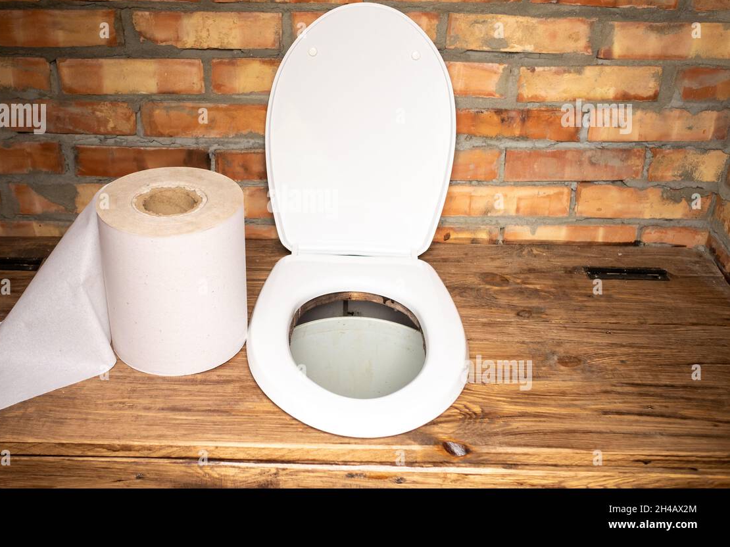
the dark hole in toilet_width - 0.7 feet
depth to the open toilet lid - 5.4 feet
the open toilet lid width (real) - 1.3 feet
